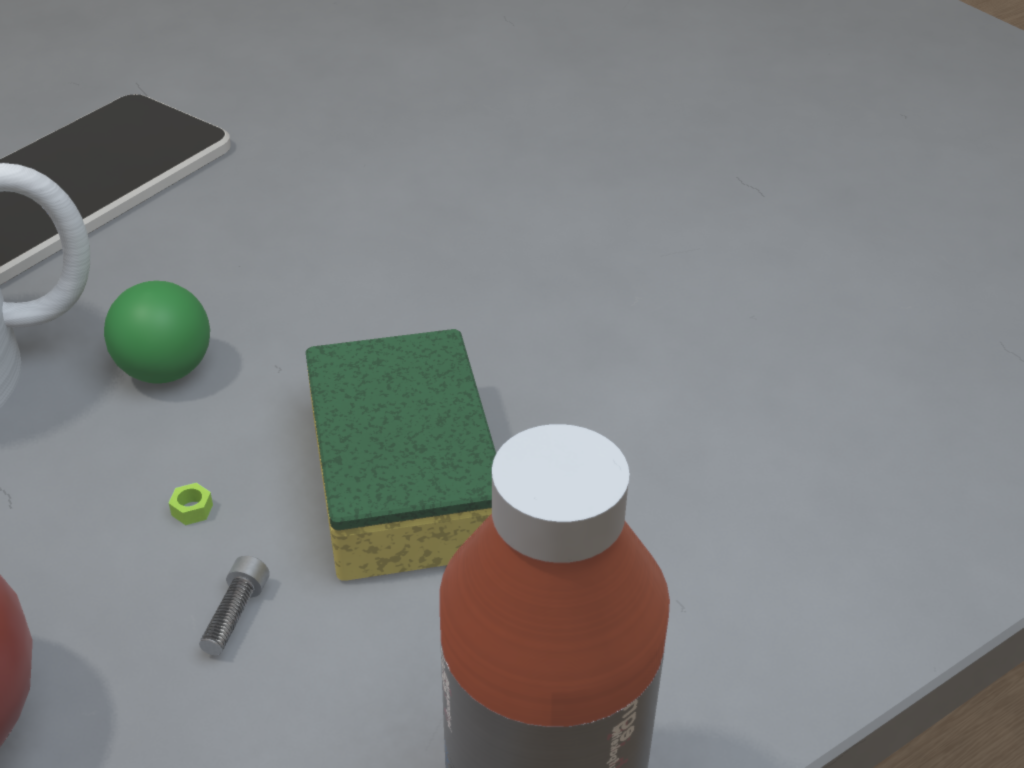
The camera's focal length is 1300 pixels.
Prompt: The bottle at [553, 615] is how far from the camera in cm? Answer in a sentence.
Response: It's roughly 28.8 cm from the lens.

Prompt: Point [547, 507] is how far from the camera in cm? Answer in a sentence.
Response: It's roughly 27.7 cm from the lens.

Prompt: The sponge at [400, 450] is how far from the camera in cm? Answer in a sentence.
Response: It's roughly 44.1 cm from the lens.

Prompt: The ball at [157, 331] is how far from the camera in cm? Answer in a sentence.
Response: It's roughly 48.7 cm from the lens.

Prompt: The nut at [187, 497] is how far from the camera in cm? Answer in a sentence.
Response: It's roughly 46.3 cm from the lens.

Prompt: Point [732, 102] is how far from the camera in cm? Answer in a sentence.
Response: It's roughly 68.8 cm from the lens.

